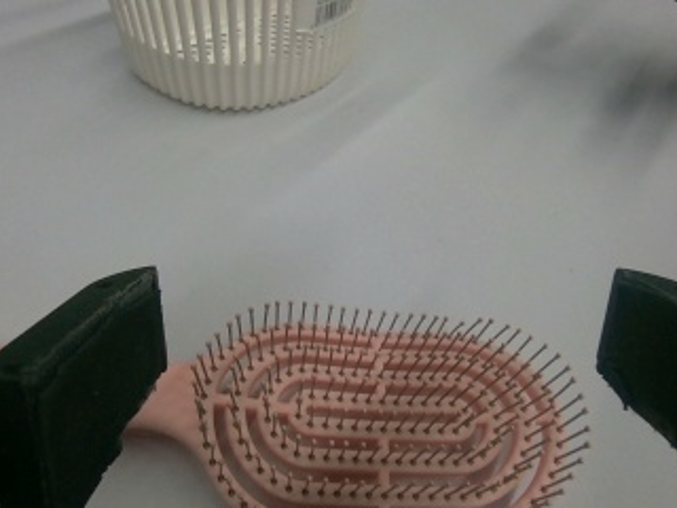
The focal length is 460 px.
1. Depth reading at the hairbrush at pixel (383,407)?
approx. 15.8 centimetres
2. How far does the camera sit from the spot at pixel (432,316)?
approx. 19.9 centimetres
